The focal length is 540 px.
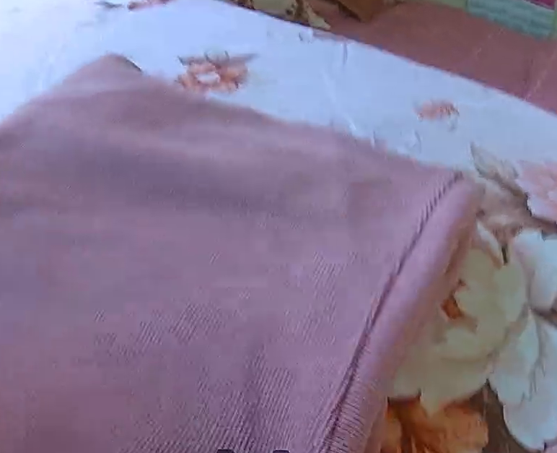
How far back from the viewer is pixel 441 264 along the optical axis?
20.0 cm

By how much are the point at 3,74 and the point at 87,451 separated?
1.283 feet

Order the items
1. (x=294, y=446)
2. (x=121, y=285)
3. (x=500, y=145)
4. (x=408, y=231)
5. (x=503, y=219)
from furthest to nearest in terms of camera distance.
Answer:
(x=500, y=145), (x=503, y=219), (x=408, y=231), (x=121, y=285), (x=294, y=446)

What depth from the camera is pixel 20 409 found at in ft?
0.46

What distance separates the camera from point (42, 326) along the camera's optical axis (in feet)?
0.53

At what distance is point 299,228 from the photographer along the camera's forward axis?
218 millimetres

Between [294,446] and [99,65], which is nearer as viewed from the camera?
[294,446]

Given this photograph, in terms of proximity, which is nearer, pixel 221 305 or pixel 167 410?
pixel 167 410

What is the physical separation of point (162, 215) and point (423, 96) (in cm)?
25.4

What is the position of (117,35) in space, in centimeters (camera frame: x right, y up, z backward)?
(-14.5, 18.4, -46.9)

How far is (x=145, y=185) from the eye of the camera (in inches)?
9.17

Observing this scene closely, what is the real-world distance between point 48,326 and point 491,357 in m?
0.17

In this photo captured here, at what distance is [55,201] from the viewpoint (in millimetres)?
220

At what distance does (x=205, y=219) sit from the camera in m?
0.22

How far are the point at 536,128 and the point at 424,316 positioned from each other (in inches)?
10.29

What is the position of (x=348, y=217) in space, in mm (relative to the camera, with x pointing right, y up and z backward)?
(29, 4, -224)

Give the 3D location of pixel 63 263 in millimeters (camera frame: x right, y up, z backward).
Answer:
(-83, -12, -197)

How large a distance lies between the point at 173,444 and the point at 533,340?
0.16 metres

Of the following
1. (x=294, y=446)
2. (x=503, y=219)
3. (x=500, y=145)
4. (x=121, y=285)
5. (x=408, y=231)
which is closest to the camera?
(x=294, y=446)

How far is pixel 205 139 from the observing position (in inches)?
10.32

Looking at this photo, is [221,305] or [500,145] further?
[500,145]

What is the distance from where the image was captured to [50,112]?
0.26 meters

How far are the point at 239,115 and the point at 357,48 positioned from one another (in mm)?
215
